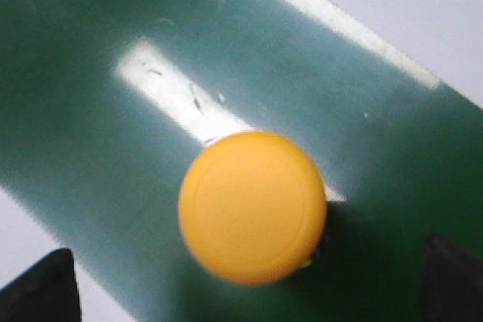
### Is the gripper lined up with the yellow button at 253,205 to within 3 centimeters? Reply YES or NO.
YES

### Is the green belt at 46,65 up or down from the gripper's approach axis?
Up

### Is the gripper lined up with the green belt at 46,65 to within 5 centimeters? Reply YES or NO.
NO

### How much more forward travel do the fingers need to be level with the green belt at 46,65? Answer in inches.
Approximately 4.8 inches

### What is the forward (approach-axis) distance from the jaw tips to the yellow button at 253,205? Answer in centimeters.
Approximately 1.2 centimeters

